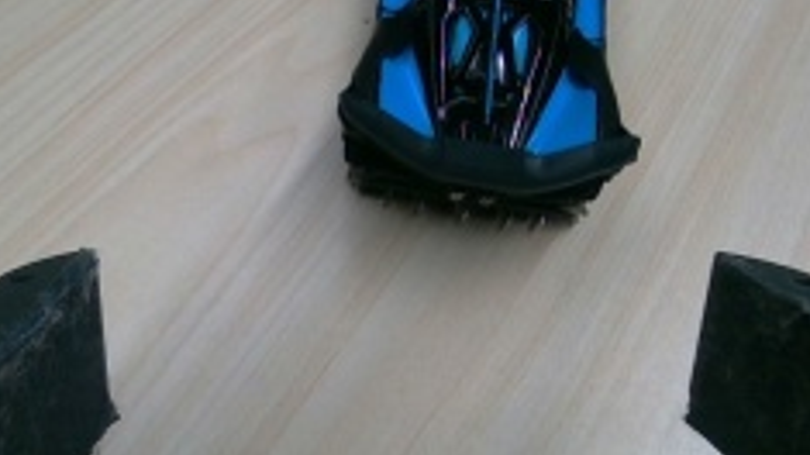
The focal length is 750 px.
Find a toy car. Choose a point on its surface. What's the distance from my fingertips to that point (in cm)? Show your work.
Where the fingertips would meet: at (398, 291), depth ≈ 11.4 cm
Toy car: at (477, 105), depth ≈ 17.9 cm
Ahead = object depth - fingertip depth = 17.9 - 11.4 = 6.5 cm
Right of the fingertips ≈ 2.5 cm
Down from the fingertips ≈ -4.0 cm
Straight-line distance = sqrt(ahead^2 + right^2 + down^2) = sqrt(6.5^2 + 2.5^2 + (-4.0)^2) = 8.0 cm
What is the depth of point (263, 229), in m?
0.193
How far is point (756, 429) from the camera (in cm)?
8.8
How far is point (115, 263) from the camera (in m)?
0.187
